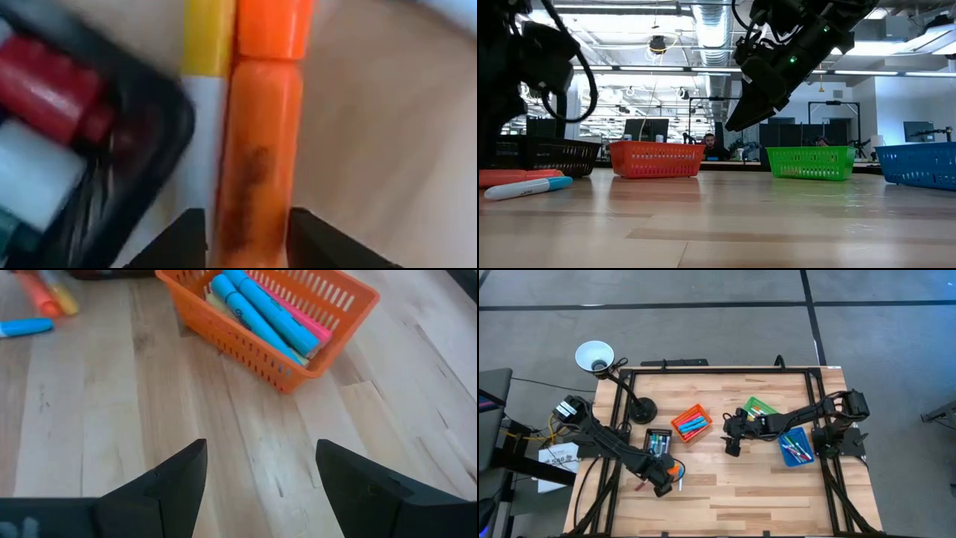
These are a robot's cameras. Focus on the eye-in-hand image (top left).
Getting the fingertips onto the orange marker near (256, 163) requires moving 0.1 cm to the right, 1.9 cm up and 0.4 cm back.
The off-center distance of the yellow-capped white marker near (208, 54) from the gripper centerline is 1.0 cm to the left.
